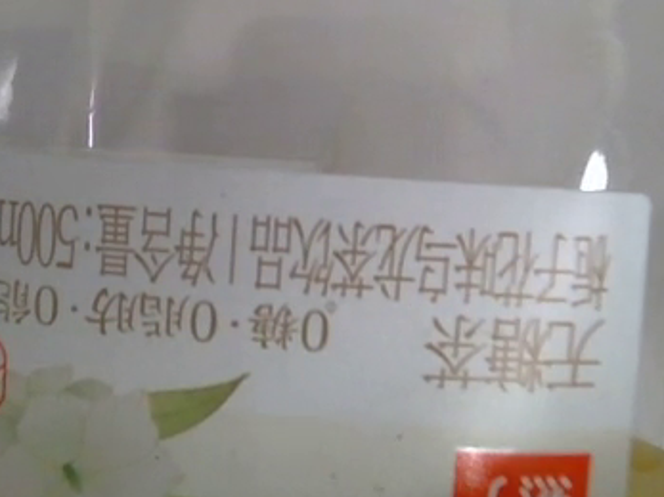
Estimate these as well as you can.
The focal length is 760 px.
<question>Distance of the white flower label near (297, 371) from the lens? Roughly is fine.</question>
<answer>It's roughly 55 millimetres from the lens.</answer>
<question>I'd like the distance from the camera to point (412, 65). Roughly is fine.</question>
<answer>It's roughly 156 millimetres from the lens.</answer>
<question>Compared with point (240, 2), is point (125, 287) closer to the camera? True or false?</question>
<answer>true</answer>
